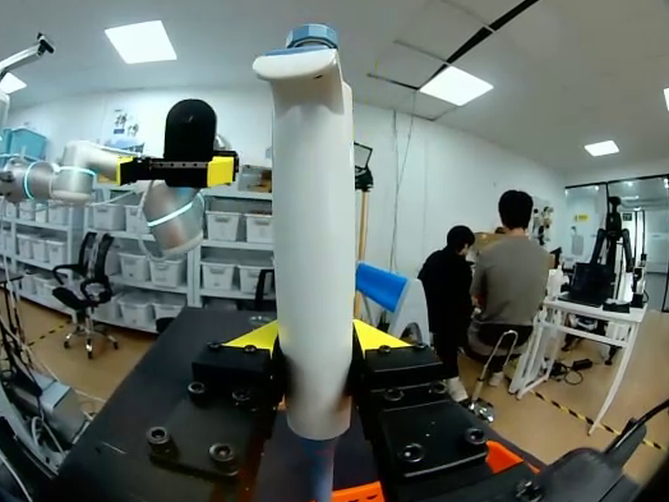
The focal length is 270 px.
[request] Depth-wise, the point at (443, 187) or the point at (227, 261): which comes first? Use a full sentence.
[reply] The nearer to the camera, of the point at (443, 187) and the point at (227, 261), is the point at (227, 261).
[request] Which is farther away in this picture, the point at (227, 193) or the point at (437, 156)? Use a full sentence.
[reply] Of the point at (227, 193) and the point at (437, 156), the one sitting further away is the point at (437, 156).
[request] From this vantage point, how far off is the point at (525, 70)? Use a full sentence.
[reply] The point at (525, 70) has a depth from the camera of 5.1 feet.
[request] How far is the point at (160, 299) from me, looking through this camera? Use a full sentence.
[reply] From where the picture was taken, the point at (160, 299) is about 6.9 feet away.
[request] How far from the point at (437, 156) is the point at (227, 193)? Use a full sentence.
[reply] As the crow flies, the point at (227, 193) to the point at (437, 156) is 8.4 feet.
[request] What's the 3D distance the point at (508, 279) to the point at (443, 187)? Use a full sentence.
[reply] The direct distance between the point at (508, 279) and the point at (443, 187) works out to 7.4 feet.
[request] Tell me how far it is between the point at (227, 261) and the point at (525, 70). Use a full sentence.
[reply] A straight line from the point at (227, 261) to the point at (525, 70) would be 10.9 feet long.
